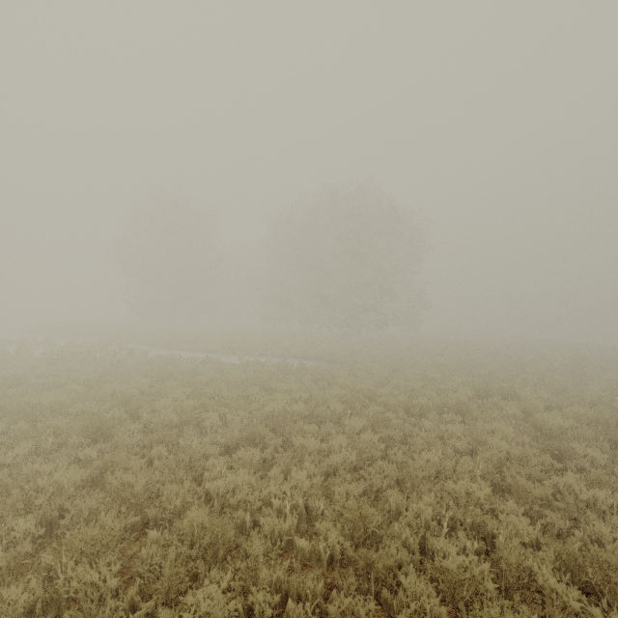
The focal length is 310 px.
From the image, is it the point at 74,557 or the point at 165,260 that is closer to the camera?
the point at 74,557

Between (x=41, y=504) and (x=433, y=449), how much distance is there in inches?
266

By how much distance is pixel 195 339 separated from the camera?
2705 cm

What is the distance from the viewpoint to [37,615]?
3.20 m

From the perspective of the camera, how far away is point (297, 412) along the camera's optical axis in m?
8.81

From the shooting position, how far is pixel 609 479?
585 cm

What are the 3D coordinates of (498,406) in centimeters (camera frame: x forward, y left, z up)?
(1087, -667, -341)

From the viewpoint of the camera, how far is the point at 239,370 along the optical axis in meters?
14.8

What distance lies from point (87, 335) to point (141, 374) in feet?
73.6

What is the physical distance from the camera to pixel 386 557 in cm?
357

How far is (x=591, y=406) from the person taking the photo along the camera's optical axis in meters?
11.0

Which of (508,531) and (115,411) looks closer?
(508,531)

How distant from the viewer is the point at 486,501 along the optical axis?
4738mm

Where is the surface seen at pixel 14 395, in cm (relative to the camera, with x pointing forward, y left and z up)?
(1009, 963, -282)

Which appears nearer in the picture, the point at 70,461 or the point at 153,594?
the point at 153,594

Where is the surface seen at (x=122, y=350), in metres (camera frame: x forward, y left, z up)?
(18.64, 11.27, -2.48)

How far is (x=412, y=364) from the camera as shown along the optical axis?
61.6ft

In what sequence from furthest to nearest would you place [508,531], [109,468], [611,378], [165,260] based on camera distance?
[165,260] → [611,378] → [109,468] → [508,531]

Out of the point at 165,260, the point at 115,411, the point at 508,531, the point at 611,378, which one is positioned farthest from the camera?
the point at 165,260

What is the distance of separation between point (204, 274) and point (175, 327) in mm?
7655

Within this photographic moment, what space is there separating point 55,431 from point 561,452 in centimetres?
1151

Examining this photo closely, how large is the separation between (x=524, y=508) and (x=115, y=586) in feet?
19.6
